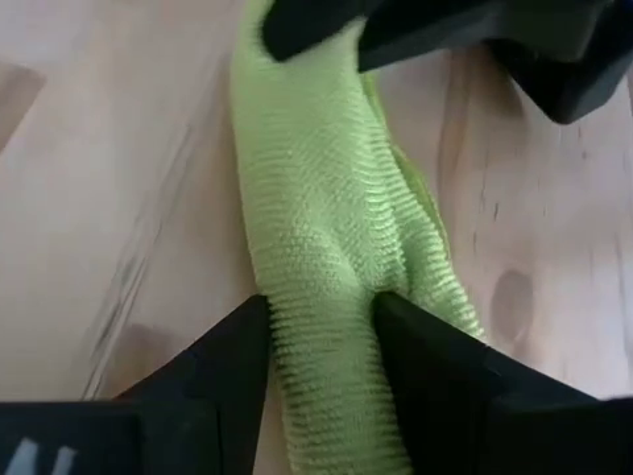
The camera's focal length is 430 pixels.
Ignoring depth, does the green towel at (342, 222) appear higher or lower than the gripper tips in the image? Higher.
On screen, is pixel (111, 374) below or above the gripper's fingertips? Below.
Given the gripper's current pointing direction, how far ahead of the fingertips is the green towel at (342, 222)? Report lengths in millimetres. 8 millimetres.
